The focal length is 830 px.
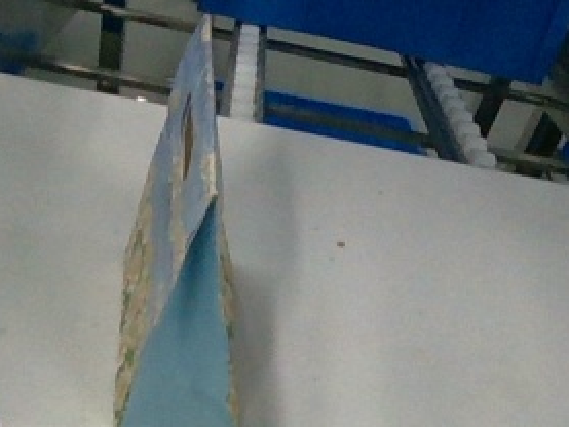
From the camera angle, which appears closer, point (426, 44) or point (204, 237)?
point (204, 237)

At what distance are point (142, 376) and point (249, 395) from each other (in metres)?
0.077

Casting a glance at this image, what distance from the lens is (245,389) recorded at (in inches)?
16.29

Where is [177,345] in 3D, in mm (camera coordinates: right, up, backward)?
(-44, -55, -339)

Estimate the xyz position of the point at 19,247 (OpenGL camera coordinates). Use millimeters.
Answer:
(-147, -19, -455)

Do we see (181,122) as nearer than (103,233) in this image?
Yes

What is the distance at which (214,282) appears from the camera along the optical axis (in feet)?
1.025

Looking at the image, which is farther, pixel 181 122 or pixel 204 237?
pixel 181 122

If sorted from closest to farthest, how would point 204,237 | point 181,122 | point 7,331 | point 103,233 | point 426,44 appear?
point 204,237 < point 181,122 < point 7,331 < point 103,233 < point 426,44

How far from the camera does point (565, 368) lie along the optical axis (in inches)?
18.68

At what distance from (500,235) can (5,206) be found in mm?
316

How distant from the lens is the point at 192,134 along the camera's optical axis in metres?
0.333

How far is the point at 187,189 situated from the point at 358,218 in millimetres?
233

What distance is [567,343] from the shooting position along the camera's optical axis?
49.0 centimetres

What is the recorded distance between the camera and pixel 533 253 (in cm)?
54.8

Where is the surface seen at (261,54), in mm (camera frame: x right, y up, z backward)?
(-25, 176, -920)

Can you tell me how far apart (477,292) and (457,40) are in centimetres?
54.8

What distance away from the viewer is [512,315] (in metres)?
0.499

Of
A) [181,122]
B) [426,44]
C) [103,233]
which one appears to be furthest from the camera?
[426,44]

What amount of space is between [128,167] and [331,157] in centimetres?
14.4

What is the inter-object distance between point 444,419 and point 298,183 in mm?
191

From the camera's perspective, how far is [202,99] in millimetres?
324

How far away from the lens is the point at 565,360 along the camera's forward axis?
47.9 centimetres
